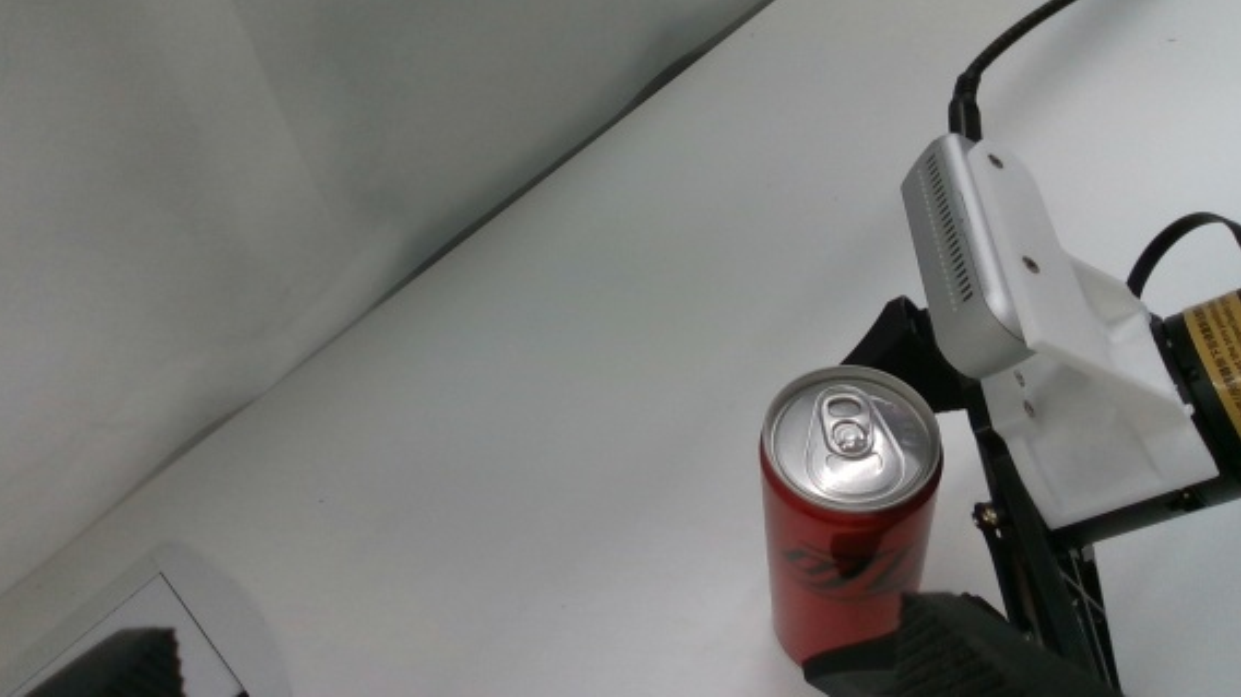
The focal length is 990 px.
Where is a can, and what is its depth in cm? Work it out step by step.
Pixel: (848, 444)
Opposite edges: (764, 519), (932, 507)
Apparent size = √((932 − 764)² + (519 − 507)²) = 168 px
Actual size ≈ 5.0 cm
Distance from the camera = focal length × actual size ÷ apparent size = 990 × 5.0 ÷ 168 = 29.5 cm
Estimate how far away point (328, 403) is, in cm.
51.8
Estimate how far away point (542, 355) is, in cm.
50.4
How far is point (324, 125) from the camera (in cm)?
48.1
